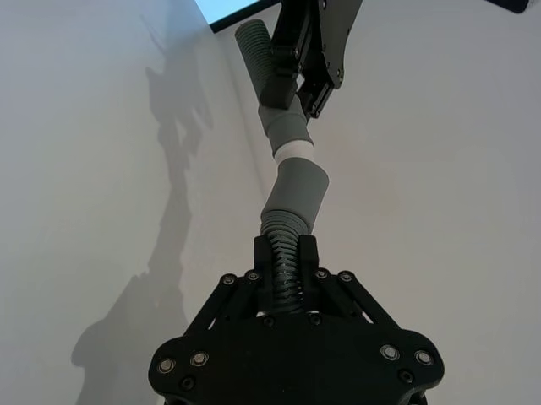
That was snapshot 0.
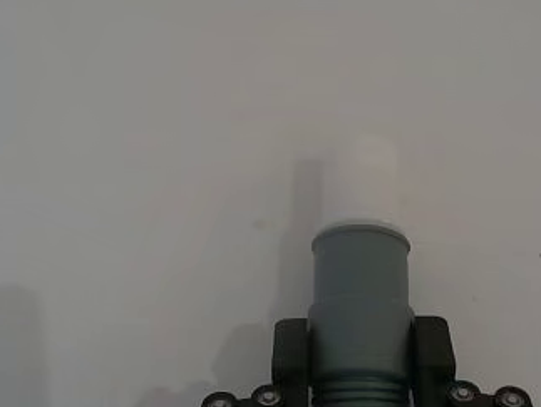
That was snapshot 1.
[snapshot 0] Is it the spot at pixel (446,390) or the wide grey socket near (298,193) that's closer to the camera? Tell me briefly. The closer one is the wide grey socket near (298,193).
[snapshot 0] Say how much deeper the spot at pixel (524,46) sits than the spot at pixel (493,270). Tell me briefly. Around 13.0 cm, I think.
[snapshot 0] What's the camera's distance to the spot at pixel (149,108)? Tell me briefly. Estimated at 29.0 cm.
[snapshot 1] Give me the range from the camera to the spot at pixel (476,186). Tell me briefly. Roughly 18.7 cm.
